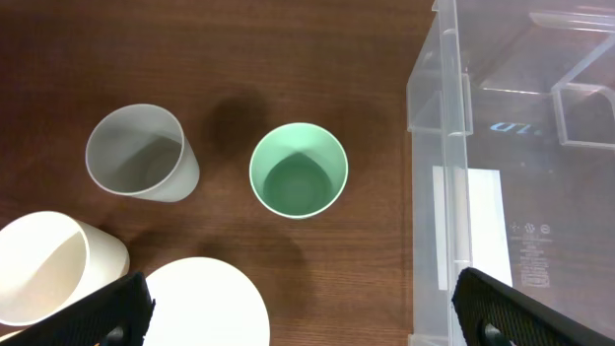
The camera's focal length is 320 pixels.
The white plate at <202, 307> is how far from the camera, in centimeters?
approx. 29.2 cm
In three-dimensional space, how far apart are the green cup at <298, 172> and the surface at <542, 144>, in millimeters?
approx. 273 mm
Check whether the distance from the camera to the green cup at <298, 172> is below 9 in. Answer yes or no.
no
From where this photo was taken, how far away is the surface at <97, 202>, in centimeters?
approx. 32.4 cm
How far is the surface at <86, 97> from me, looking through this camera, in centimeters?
approx. 35.9 cm
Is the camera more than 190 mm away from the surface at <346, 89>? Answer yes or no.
yes
